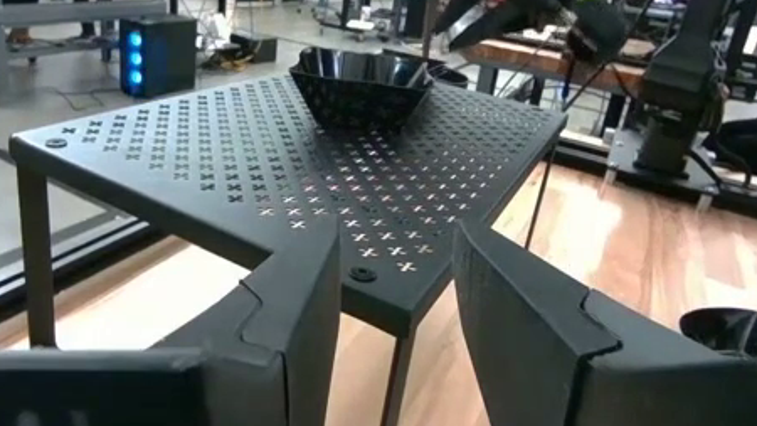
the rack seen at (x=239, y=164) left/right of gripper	left
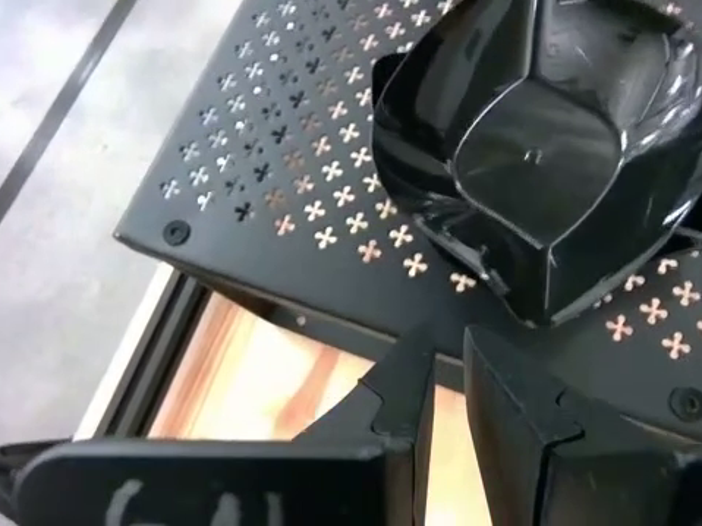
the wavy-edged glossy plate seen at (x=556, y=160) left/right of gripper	right
